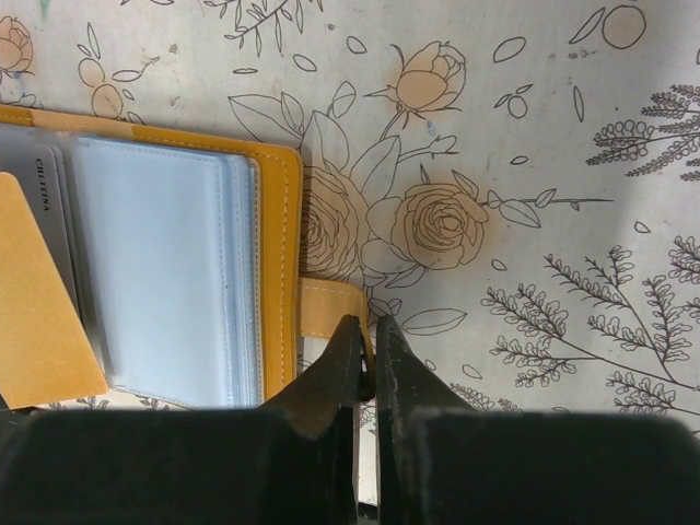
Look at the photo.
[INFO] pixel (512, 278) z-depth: 5 inches.
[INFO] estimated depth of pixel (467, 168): 5 inches.
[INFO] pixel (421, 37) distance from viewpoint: 5 inches.
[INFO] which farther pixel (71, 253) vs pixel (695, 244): Pixel (71, 253).
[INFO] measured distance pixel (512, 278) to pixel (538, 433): 4 inches.
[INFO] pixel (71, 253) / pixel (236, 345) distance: 3 inches.
